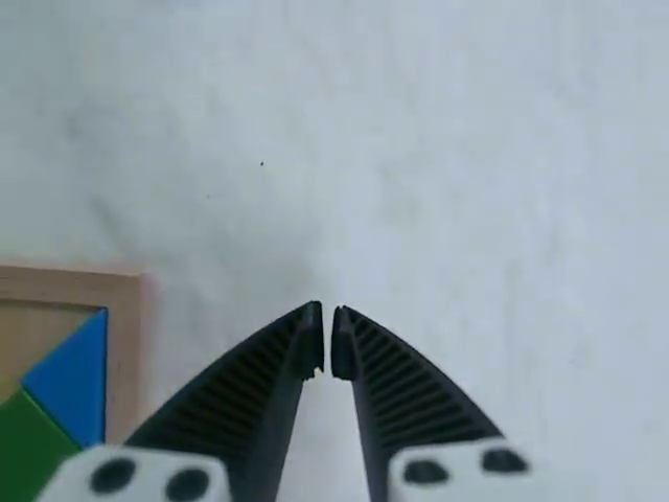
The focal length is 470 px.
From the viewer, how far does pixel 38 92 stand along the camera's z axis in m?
0.14

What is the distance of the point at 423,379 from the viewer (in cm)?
9.8

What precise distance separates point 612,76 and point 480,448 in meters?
0.11

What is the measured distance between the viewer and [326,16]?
0.441 ft

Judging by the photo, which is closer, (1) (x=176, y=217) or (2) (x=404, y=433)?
(2) (x=404, y=433)

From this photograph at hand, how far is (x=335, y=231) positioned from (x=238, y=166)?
0.03 metres

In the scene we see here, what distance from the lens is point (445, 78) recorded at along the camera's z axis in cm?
13.6

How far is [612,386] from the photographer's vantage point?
14.6 centimetres

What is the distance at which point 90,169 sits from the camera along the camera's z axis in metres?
0.14

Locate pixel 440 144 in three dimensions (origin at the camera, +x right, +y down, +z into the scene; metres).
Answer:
(0.028, -0.031, 0.138)

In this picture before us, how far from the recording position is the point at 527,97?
0.14 m

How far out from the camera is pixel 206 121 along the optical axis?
0.14 meters

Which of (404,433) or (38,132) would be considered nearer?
(404,433)

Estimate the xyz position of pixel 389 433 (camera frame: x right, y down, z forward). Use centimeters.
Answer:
(0.8, 3.3, 8.6)

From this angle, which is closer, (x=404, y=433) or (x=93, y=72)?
(x=404, y=433)

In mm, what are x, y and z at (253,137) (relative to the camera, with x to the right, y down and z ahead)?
(-27, -33, 138)

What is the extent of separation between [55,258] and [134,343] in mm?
36

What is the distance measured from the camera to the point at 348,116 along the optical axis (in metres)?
0.14

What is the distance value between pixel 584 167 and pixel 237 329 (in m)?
0.11

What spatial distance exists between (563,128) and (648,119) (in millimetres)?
24

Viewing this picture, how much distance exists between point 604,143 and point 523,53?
0.04 meters
